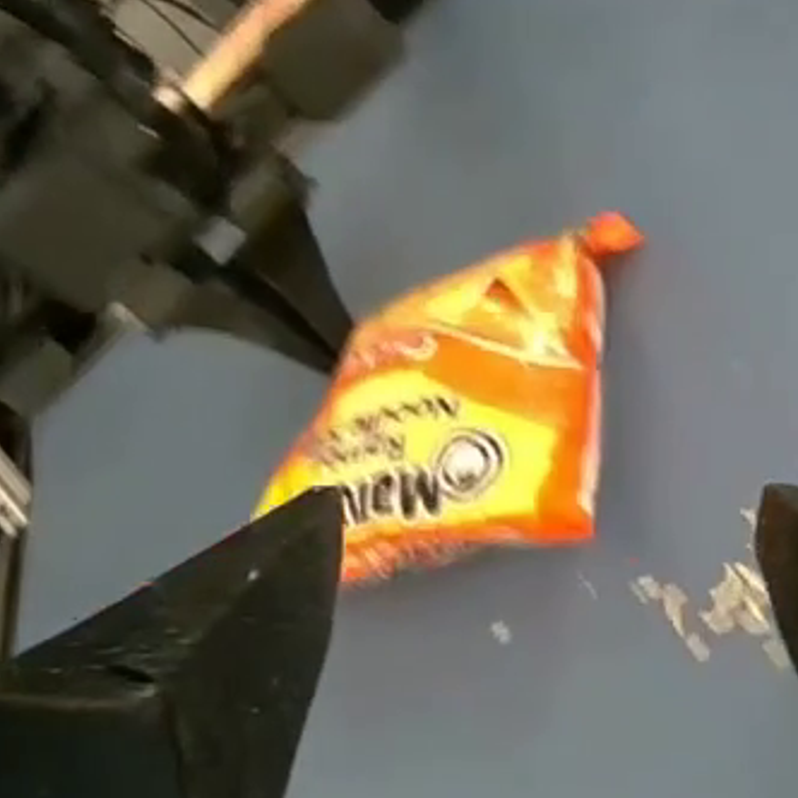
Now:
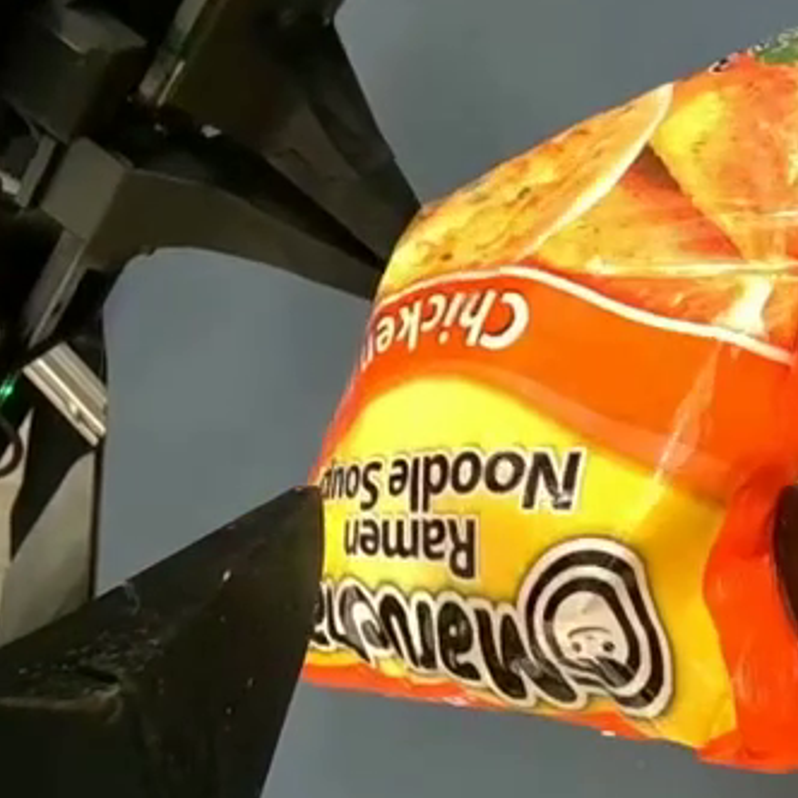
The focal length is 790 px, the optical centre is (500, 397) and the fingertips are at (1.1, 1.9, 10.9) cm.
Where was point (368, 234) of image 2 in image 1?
[324, 330]
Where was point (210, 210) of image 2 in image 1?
[235, 310]
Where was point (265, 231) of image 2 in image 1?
[265, 324]
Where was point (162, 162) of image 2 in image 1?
[210, 281]
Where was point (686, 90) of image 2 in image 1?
[509, 252]
